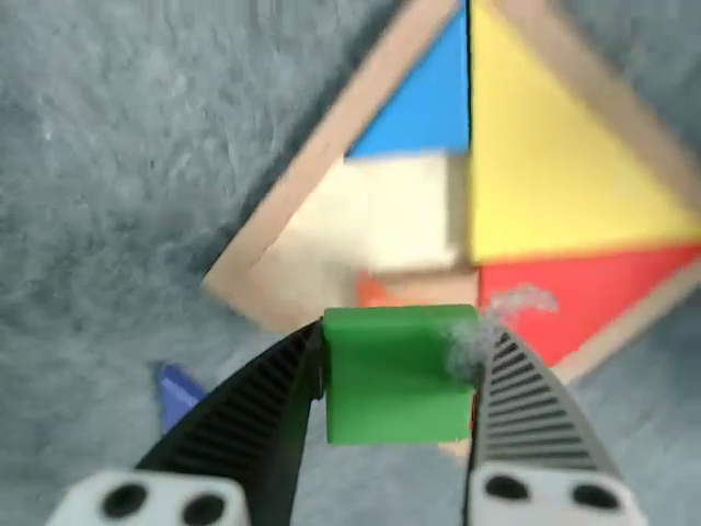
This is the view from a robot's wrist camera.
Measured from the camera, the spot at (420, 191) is one hundred forty-eight millimetres away.
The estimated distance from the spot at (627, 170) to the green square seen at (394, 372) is eighty-five millimetres.
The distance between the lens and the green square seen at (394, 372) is one hundred twenty-two millimetres.
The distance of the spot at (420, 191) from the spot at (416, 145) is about seventeen millimetres.
